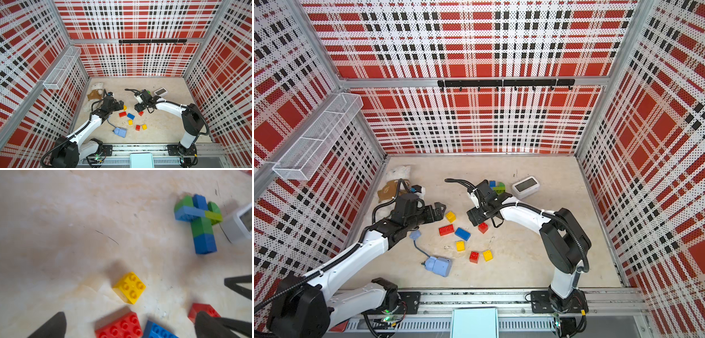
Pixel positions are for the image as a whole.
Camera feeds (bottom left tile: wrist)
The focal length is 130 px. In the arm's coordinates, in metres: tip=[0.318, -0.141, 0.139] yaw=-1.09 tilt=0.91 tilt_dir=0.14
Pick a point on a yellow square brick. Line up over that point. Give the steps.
Yellow square brick: pixel (129, 288)
Where the gripper would land: (97, 308)
Gap right in the image ≈ 0.034 m
Gap up in the image ≈ 0.026 m
Image right, in the arm's axes = (cos(yaw), sin(yaw)) = (cos(-1.09), sin(-1.09)) = (0.462, -0.887)
Image up, in the arm's axes = (-sin(yaw), cos(yaw)) = (0.887, 0.462)
Move = gap right · image right + gap up · image up = 0.034 · (0.462, -0.887) + 0.026 · (0.887, 0.462) = (0.039, -0.018) m
New position = tip + move = (0.318, -0.141) + (0.039, -0.018) = (0.357, -0.159) m
Length of the move = √(0.039² + (-0.018)²) = 0.043 m
Lined up to begin with (within 0.02 m)? 0.043 ≥ 0.02, so no
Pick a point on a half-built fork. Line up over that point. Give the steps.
Half-built fork: pixel (200, 222)
Where the gripper would land: (97, 308)
Gap right in the image ≈ 0.217 m
Gap up in the image ≈ 0.168 m
Image right, in the arm's axes = (cos(yaw), sin(yaw)) = (cos(-1.09), sin(-1.09)) = (0.462, -0.887)
Image up, in the arm's axes = (-sin(yaw), cos(yaw)) = (0.887, 0.462)
Move = gap right · image right + gap up · image up = 0.217 · (0.462, -0.887) + 0.168 · (0.887, 0.462) = (0.249, -0.115) m
New position = tip + move = (0.318, -0.141) + (0.249, -0.115) = (0.567, -0.256) m
Length of the move = √(0.249² + (-0.115)²) = 0.274 m
Lined up to begin with (within 0.02 m)? 0.274 ≥ 0.02, so no
